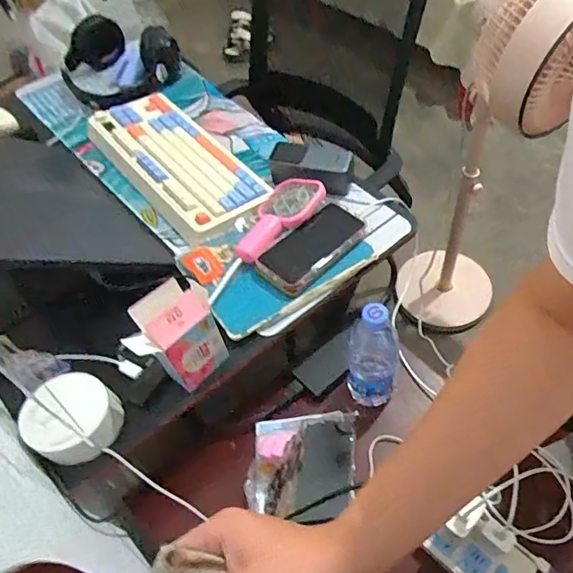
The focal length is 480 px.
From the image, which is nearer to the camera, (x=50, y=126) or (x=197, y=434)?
(x=197, y=434)

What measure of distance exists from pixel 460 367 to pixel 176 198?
21.57 inches

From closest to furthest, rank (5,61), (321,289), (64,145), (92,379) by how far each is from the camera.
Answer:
(92,379) < (321,289) < (64,145) < (5,61)

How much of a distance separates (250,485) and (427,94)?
1.654m

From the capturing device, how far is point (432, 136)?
6.196 ft

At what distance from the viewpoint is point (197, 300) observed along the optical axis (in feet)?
1.788

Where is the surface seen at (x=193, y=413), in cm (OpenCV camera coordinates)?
(-12.2, 17.6, 67.1)

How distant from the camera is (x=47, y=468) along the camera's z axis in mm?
554

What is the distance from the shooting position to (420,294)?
1.441 meters

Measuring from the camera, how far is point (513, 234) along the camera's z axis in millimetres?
1769

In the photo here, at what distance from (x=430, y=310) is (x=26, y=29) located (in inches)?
68.87

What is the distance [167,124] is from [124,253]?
0.233 metres

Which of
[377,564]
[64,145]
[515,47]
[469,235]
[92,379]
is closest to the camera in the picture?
[377,564]

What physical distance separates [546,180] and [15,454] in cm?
181.1

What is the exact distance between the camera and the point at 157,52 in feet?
3.134

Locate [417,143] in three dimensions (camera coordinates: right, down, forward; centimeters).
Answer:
(51.5, -54.9, 186.9)

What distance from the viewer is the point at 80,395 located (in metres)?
0.575

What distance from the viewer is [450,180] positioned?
1.928 meters

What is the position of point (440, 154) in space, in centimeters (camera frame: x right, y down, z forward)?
(62.9, -52.5, 193.1)

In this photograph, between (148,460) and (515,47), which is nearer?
(148,460)

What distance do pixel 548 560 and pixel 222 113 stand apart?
0.873 meters

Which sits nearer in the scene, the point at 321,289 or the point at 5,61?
the point at 321,289

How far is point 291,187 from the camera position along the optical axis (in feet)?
2.466
